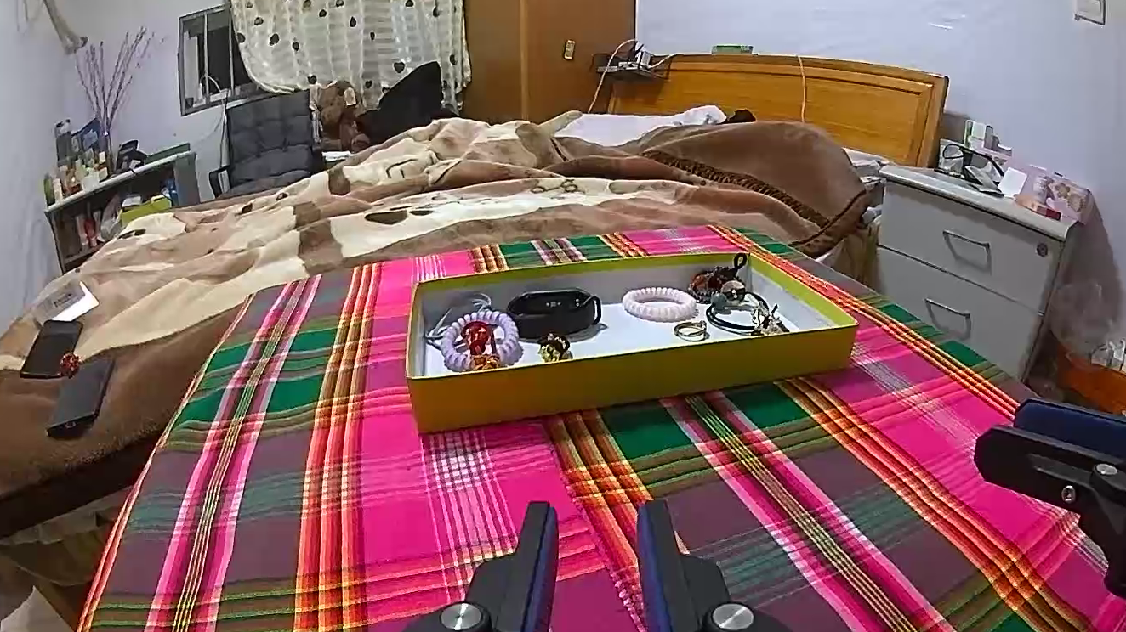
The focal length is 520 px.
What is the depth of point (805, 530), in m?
0.210
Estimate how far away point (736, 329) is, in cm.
37.0
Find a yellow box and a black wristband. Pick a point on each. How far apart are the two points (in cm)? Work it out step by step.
Yellow box: at (600, 375), depth: about 27.8 cm
Black wristband: at (539, 321), depth: about 35.2 cm
Gap in the image plane: about 5.6 cm
Depth gap = 35.2 - 27.8 = 7.4 cm
Distance = sqrt(gap in the image plane^2 + depth gap^2) = sqrt(5.6^2 + 7.4^2) = 9.3 cm
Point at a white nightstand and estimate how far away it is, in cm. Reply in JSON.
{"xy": [964, 260], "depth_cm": 79.6}
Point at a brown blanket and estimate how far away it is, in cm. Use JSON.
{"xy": [449, 183], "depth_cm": 113.5}
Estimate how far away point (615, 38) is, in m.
1.972
